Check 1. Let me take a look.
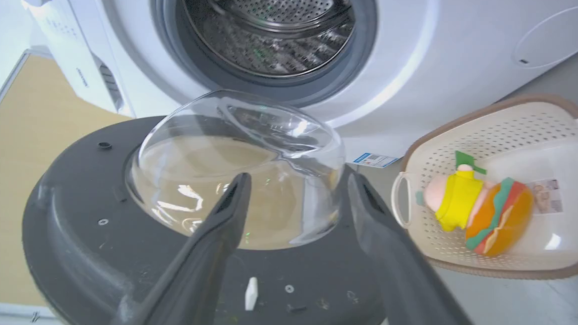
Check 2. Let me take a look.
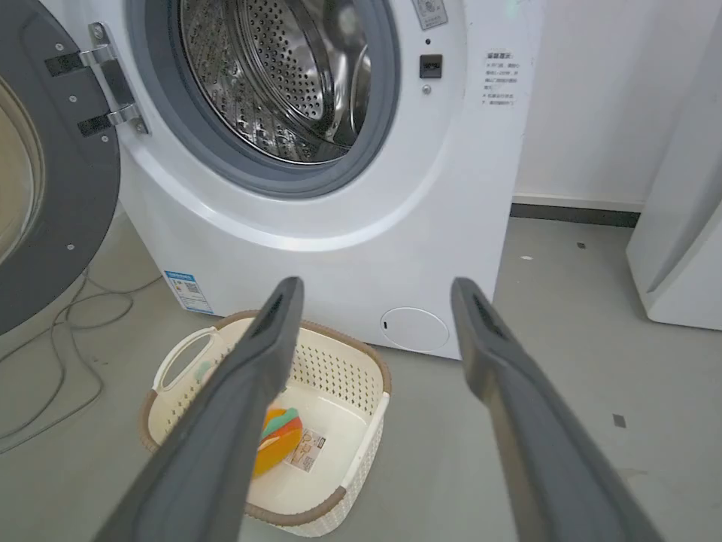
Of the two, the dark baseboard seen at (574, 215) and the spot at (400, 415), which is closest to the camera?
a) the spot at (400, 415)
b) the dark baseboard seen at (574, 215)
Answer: a
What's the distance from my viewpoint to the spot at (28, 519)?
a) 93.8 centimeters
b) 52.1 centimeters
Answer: b
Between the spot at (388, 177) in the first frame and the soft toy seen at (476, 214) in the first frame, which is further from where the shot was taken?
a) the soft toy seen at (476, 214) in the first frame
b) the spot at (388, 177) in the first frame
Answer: b
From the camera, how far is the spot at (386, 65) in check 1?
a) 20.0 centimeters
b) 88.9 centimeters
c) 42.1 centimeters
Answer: c
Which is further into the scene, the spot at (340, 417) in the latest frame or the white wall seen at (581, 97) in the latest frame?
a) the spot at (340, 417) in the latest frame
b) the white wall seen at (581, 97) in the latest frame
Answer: b
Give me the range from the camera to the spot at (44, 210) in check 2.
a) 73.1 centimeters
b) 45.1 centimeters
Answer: b
